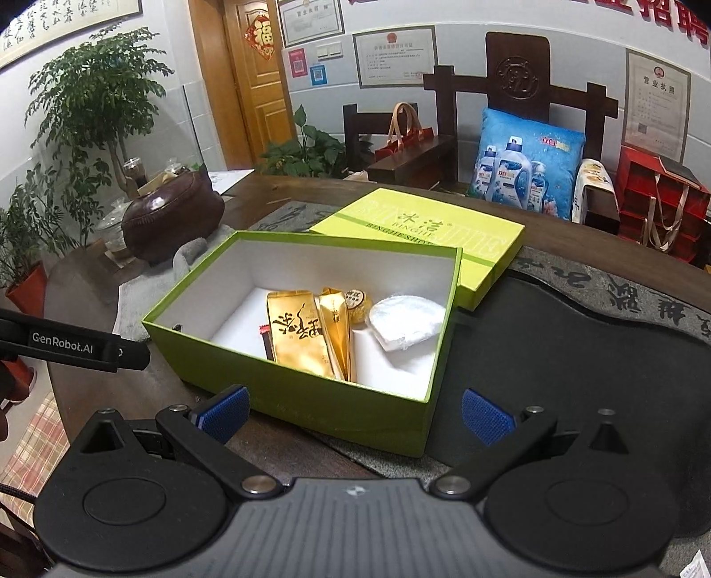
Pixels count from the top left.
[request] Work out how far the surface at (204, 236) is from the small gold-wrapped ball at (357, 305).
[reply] Looks like 40.0 centimeters.
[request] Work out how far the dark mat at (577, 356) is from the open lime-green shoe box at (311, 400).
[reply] Looks like 28.9 centimeters.
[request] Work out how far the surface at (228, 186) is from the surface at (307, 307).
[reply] Looks like 72.0 centimeters.
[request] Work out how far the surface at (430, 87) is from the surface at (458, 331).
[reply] Looks like 123.4 centimeters.
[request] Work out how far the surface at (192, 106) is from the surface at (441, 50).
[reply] Looks like 191.4 centimeters.
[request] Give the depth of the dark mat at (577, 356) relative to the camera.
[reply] It's about 30.5 centimeters away.
